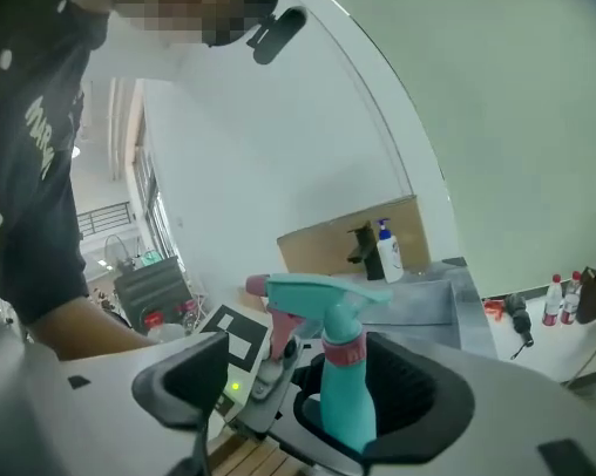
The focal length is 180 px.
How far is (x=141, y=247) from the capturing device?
4.021m

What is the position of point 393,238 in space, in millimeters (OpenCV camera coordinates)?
(252, 0, 437)

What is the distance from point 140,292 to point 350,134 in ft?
4.914

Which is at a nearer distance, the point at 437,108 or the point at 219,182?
the point at 437,108

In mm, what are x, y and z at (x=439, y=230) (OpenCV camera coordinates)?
(408, -25, 437)

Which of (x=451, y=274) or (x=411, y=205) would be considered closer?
(x=451, y=274)

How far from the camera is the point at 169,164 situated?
154.5 centimetres

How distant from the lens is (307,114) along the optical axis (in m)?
0.606

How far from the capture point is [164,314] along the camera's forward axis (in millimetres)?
1012

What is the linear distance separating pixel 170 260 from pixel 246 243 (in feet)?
2.203

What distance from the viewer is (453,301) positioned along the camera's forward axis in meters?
0.298

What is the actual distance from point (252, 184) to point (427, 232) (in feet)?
2.585

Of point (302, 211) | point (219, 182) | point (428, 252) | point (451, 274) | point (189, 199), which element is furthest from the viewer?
point (189, 199)

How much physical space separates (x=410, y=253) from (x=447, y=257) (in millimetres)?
113

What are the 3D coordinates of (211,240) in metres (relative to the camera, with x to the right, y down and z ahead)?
(-0.690, 0.021, 1.335)

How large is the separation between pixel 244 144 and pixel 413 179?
786 mm

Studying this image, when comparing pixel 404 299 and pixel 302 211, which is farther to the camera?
pixel 302 211

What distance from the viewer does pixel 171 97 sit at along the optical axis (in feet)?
4.014

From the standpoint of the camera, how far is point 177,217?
1719mm

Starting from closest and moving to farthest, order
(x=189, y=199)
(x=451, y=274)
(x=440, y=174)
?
(x=451, y=274) < (x=440, y=174) < (x=189, y=199)

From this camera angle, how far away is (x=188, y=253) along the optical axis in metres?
1.811

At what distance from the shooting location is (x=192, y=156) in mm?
1187

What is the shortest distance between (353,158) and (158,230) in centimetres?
481.2
